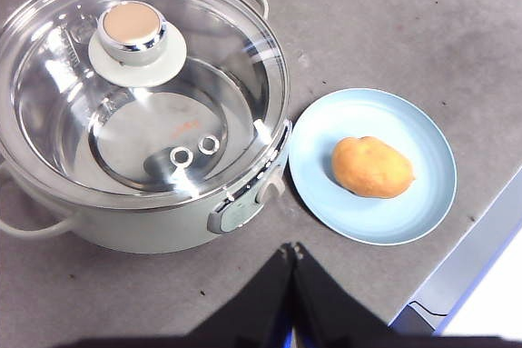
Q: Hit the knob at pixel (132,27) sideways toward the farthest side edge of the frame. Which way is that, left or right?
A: right
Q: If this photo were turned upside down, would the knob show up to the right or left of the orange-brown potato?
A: right
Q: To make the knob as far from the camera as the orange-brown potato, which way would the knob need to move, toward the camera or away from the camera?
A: away from the camera
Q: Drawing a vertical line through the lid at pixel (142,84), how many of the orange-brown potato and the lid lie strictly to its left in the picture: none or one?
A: none
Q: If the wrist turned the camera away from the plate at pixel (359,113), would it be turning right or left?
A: left
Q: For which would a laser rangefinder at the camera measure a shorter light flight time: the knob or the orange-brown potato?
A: the knob
